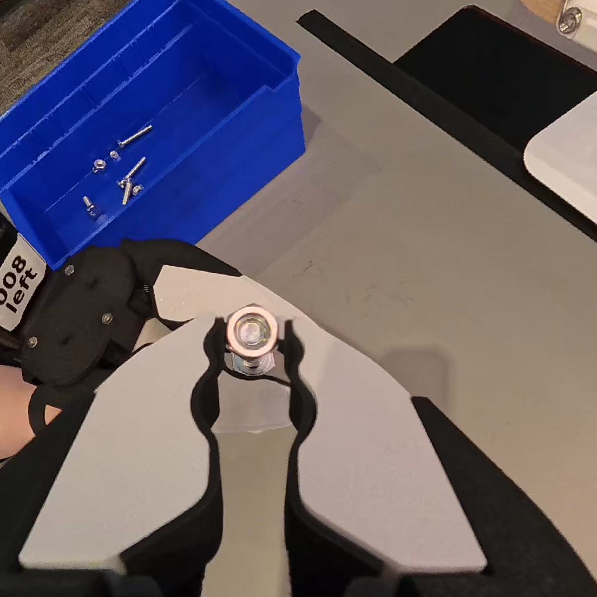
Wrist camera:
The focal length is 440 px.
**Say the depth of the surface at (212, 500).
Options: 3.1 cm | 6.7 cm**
6.7 cm

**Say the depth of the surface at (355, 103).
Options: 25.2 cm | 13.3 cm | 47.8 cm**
47.8 cm

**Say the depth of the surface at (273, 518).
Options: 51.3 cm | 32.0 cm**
32.0 cm

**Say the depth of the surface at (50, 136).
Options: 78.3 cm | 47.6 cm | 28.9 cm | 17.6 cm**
47.6 cm

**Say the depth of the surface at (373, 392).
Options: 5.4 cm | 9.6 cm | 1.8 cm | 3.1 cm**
9.6 cm

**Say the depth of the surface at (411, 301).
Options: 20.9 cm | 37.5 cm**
37.5 cm

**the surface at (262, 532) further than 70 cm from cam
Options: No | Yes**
No

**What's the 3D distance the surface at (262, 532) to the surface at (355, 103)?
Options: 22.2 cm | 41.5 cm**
41.5 cm

